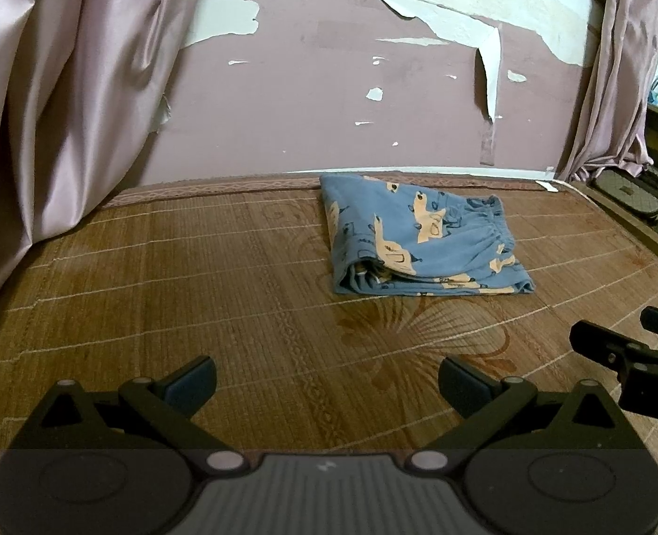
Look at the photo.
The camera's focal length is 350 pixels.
(1) Say whether the spot at (325,4) is located less than 0.7 m from the camera that shot this. Write 1 for yes and 0 for no.
Solution: 1
(2) What's the spatial distance between the spot at (438,86) and the woven mat at pixel (182,278)? A rough figure will do.
Solution: 0.50 m.
(3) How far would I have to move to get from the spot at (87,75) to the spot at (230,222) in a straight line? A rough figure will do.
Solution: 0.23 m.
(4) Which is at less depth: the spot at (438,86) or the woven mat at pixel (182,278)?
Solution: The woven mat at pixel (182,278).
(5) How far away from the viewer does the spot at (87,75) sit? A rough figure will do.
Solution: 0.25 m.
(6) Distance of the spot at (153,241) from the lens? A rough figure will do.
Solution: 0.32 m.
(7) Of the spot at (584,42) and the spot at (209,21), is the latter farther from the camera? Write 1 for yes and 0 for no.
Solution: 0
(8) Tell me the distance between the camera and the spot at (230,222). A rough figure will do.
Solution: 0.36 m.
